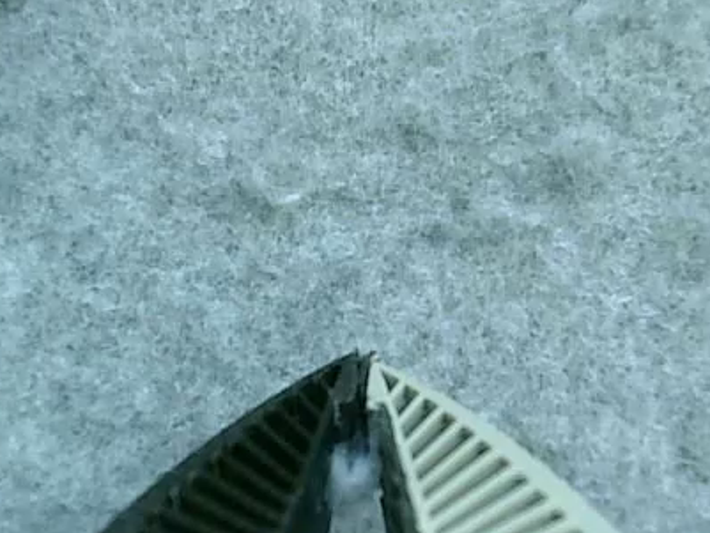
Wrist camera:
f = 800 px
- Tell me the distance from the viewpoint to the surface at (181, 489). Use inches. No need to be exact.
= 4
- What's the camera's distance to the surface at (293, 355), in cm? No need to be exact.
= 14
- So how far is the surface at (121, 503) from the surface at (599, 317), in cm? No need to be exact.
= 9
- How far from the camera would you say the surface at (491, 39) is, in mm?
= 146
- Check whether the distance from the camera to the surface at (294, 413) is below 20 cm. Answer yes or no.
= yes
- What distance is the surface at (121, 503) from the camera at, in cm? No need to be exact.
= 14
